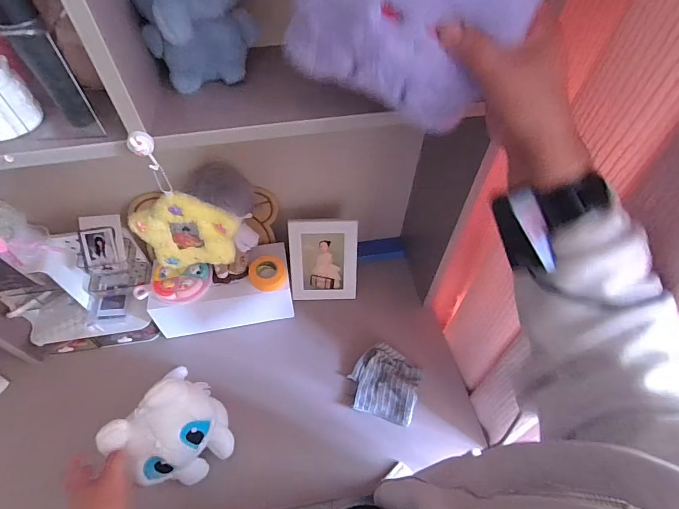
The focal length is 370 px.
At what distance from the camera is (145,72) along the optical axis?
416mm

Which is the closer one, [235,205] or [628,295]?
[628,295]

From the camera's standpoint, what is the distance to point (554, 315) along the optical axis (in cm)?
32.3

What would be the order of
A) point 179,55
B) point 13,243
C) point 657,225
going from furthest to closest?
point 13,243 > point 179,55 > point 657,225

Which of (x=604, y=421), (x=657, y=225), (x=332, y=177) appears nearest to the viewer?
(x=604, y=421)

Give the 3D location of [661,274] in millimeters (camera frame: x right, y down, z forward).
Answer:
(275, 18, 332)

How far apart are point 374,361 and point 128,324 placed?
1.682ft

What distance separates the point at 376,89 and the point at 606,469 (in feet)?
1.070

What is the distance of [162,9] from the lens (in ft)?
1.171

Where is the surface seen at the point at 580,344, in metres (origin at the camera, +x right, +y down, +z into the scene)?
(0.197, 0.074, 0.312)

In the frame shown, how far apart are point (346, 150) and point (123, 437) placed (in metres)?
0.646

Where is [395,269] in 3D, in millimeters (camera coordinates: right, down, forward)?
(137, 37, 923)

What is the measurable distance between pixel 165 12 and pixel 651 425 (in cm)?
52.4

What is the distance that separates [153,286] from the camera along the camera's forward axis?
0.705m

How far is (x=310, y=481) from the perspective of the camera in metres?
0.628

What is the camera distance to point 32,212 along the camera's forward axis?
2.201 feet

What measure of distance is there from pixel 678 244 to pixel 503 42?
0.215 m

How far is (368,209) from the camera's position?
878 millimetres

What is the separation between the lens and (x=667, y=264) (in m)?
0.327

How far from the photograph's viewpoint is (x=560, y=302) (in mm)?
321

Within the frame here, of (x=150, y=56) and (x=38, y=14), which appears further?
(x=150, y=56)

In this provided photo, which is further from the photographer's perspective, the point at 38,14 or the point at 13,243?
the point at 13,243

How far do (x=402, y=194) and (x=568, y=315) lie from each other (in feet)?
1.794
